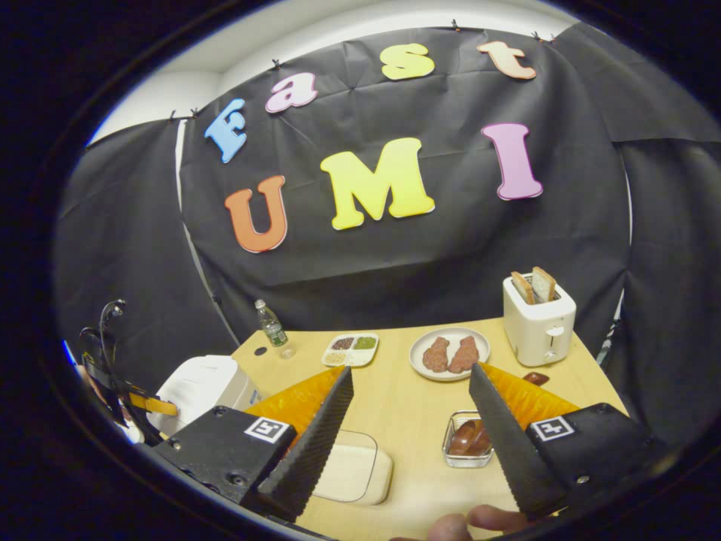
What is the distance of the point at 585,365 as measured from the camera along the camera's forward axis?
29.8 centimetres

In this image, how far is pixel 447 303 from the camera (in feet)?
2.572

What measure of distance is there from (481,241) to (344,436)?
719mm

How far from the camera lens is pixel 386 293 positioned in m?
0.835

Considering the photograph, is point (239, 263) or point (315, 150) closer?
point (315, 150)

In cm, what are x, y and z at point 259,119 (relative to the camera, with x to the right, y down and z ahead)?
(-46.7, -70.3, 75.1)

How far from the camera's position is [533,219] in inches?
24.21

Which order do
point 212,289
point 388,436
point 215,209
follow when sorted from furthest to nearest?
point 212,289, point 215,209, point 388,436

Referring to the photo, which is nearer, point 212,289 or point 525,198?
point 525,198

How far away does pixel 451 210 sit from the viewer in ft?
2.299

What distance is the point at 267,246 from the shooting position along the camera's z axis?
2.979ft

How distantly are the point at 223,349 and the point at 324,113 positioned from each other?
1.280 metres

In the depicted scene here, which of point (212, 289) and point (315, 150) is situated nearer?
point (315, 150)

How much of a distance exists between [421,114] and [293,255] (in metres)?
0.742

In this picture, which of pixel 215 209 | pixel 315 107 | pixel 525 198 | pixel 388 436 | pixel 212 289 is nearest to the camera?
pixel 388 436

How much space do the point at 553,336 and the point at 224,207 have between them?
118.7cm

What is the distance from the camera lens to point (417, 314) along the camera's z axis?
0.827 m

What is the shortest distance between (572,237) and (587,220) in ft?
0.338

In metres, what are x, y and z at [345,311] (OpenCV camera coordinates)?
(-0.061, 0.175, 0.904)

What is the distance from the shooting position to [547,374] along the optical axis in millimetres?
340

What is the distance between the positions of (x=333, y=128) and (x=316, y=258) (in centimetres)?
55.1

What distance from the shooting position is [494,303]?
2.405 ft

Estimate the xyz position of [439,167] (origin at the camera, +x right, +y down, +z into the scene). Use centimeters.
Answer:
(24.0, -37.8, 68.0)
